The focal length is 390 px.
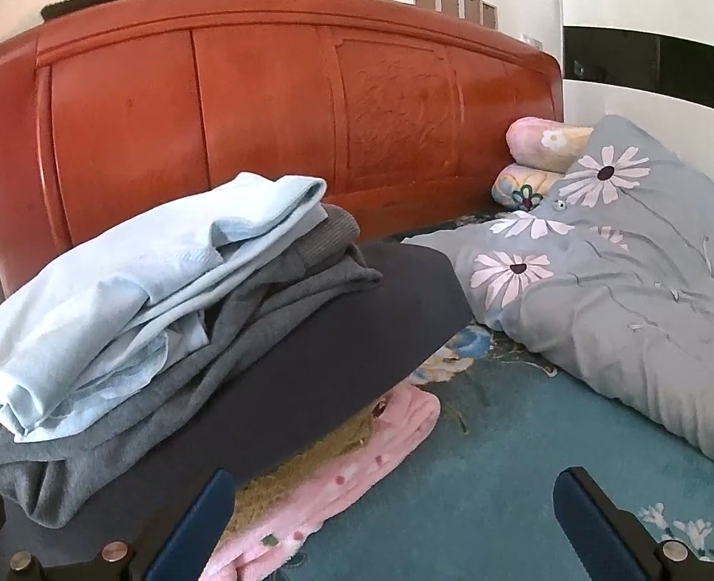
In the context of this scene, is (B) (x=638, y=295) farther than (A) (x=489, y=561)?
Yes

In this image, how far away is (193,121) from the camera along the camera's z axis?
572 millimetres

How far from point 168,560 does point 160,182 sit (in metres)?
0.64

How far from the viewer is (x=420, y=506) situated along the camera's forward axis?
10.83 inches

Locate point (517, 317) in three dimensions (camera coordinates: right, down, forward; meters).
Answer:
(0.211, 0.030, 0.474)

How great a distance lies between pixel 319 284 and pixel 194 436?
104mm

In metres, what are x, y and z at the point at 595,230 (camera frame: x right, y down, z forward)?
(0.468, -0.141, 0.659)

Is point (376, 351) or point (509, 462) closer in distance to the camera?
point (376, 351)

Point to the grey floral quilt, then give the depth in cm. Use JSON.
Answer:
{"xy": [643, 280], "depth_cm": 50.8}

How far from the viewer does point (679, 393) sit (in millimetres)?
299

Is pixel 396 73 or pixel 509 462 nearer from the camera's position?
pixel 509 462

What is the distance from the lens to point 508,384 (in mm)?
408

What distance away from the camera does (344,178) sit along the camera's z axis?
2.529 feet

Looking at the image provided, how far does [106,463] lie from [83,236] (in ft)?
1.72

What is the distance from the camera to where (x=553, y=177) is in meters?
0.95

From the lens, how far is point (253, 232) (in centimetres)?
18.1

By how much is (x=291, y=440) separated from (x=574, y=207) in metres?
0.81

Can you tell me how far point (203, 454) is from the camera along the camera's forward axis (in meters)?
0.17
